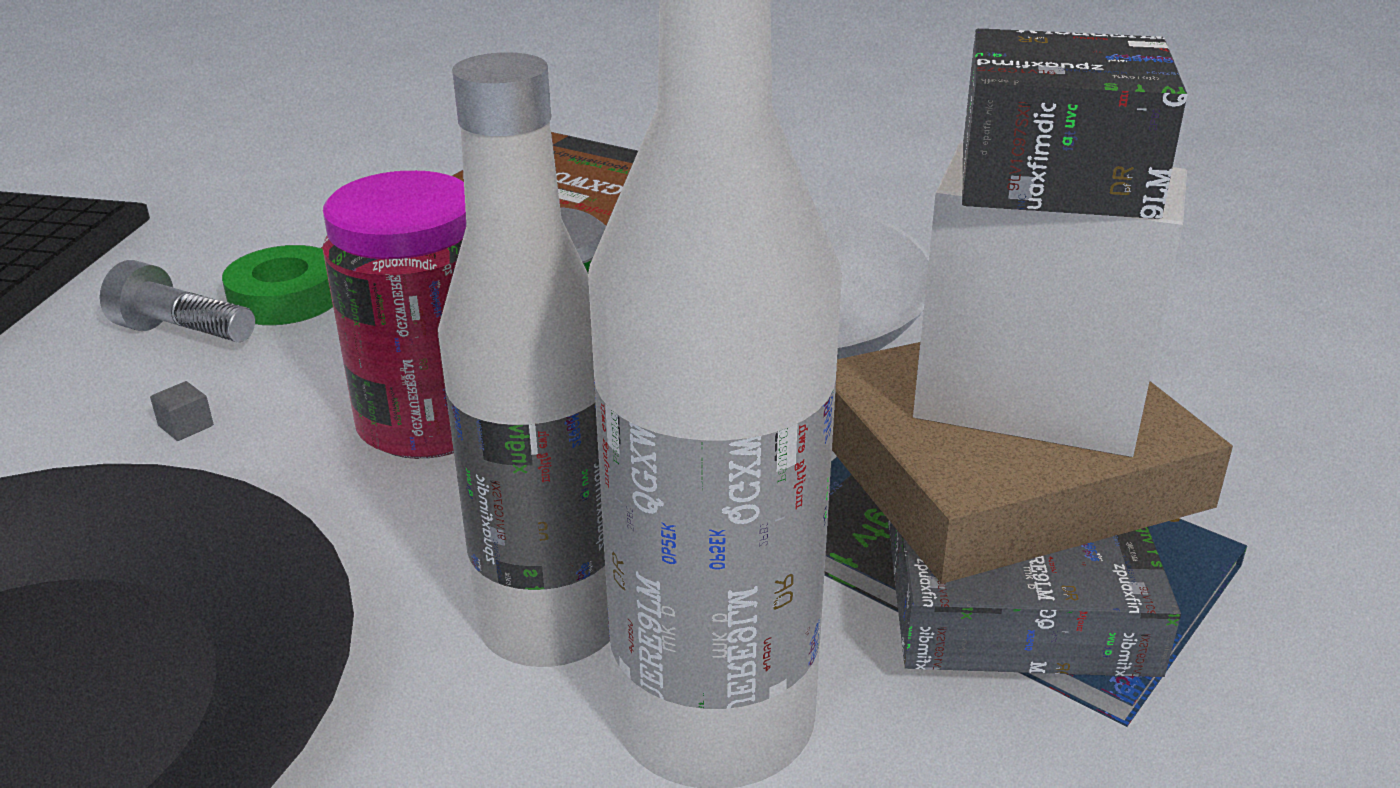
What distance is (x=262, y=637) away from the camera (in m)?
0.51

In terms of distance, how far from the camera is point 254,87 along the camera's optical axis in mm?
1076

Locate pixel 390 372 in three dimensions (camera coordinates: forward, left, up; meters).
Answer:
(0.593, 0.142, 0.010)

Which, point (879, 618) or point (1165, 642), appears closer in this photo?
point (1165, 642)

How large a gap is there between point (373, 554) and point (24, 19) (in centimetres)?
95.1

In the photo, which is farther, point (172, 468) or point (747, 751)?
point (172, 468)

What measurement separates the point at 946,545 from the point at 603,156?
20.59 inches

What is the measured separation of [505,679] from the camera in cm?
50.1

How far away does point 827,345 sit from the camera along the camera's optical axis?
38.0cm

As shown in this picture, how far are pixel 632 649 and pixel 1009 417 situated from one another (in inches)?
6.86

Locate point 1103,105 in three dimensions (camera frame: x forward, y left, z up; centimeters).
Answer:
(42.2, -13.2, 9.4)

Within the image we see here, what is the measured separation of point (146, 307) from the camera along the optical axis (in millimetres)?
714

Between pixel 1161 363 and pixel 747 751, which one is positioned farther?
pixel 1161 363

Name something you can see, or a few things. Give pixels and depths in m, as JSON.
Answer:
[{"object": "box", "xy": [1044, 318], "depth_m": 0.473}]

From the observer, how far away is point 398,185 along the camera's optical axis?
59.7 cm

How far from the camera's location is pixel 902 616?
499mm

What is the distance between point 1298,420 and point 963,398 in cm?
24.8

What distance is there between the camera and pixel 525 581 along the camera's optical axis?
0.48 metres
